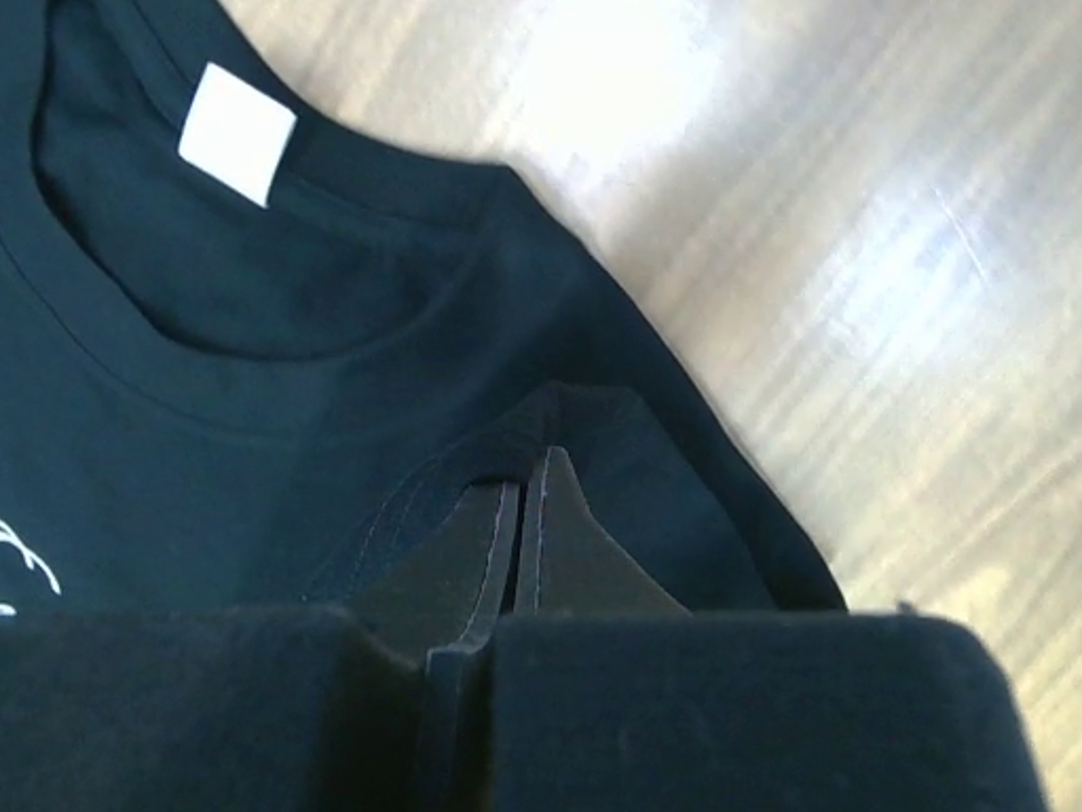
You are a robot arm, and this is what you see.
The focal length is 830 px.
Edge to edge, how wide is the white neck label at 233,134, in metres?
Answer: 0.027
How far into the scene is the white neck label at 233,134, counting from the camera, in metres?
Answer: 0.223
